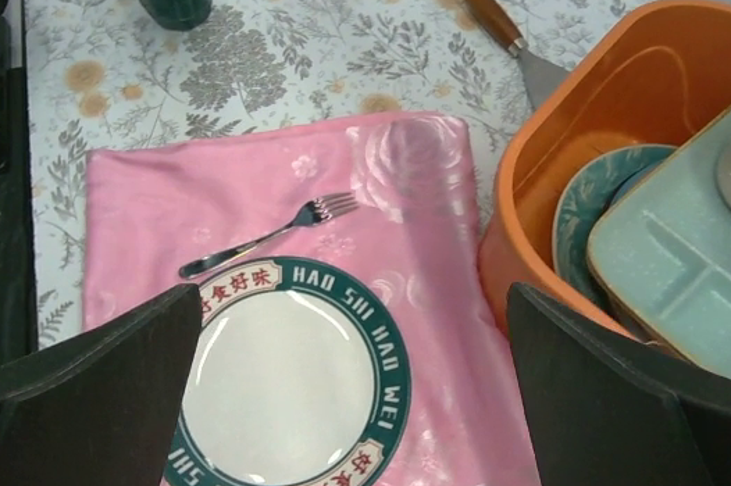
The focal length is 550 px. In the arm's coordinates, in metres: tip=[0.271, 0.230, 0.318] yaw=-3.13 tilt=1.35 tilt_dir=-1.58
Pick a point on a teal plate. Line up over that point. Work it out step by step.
Teal plate: pixel (587, 196)
Going straight down, the gripper lands at: (335, 432)
Gap right in the picture ≈ 0.202 m
Gap up in the picture ≈ 0.177 m
Picture right, in the arm's axes = (cos(yaw), sin(yaw)) = (cos(-3.13), sin(-3.13)) = (-1.000, -0.012)
Picture up, in the arm's axes = (-sin(yaw), cos(yaw)) = (0.012, -1.000)
Move = gap right × picture right + gap up × picture up = 0.202 × (-1.000, -0.012) + 0.177 × (0.012, -1.000) = (-0.200, -0.179) m
Target = tip + move = (0.271, 0.230) + (-0.200, -0.179) = (0.071, 0.051) m
Distance to move = √((-0.200)² + (-0.179)²) = 0.268 m
Lined up before the move (within 0.02 m)? 0.268 ≥ 0.02, so no
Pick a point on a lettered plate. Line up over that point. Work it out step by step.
Lettered plate: pixel (296, 401)
Going straight down, the gripper lands at: (335, 432)
Gap right in the picture ≈ -0.031 m
Gap up in the picture ≈ 0.021 m
Picture right, in the arm's axes = (cos(yaw), sin(yaw)) = (cos(-3.13), sin(-3.13)) = (-1.000, -0.012)
Picture up, in the arm's axes = (-sin(yaw), cos(yaw)) = (0.012, -1.000)
Move = gap right × picture right + gap up × picture up = -0.031 × (-1.000, -0.012) + 0.021 × (0.012, -1.000) = (0.031, -0.021) m
Target = tip + move = (0.271, 0.230) + (0.031, -0.021) = (0.302, 0.209) m
Distance to move = √(0.031² + (-0.021)²) = 0.037 m
Lined up before the move (within 0.02 m)? 0.037 ≥ 0.02, so no
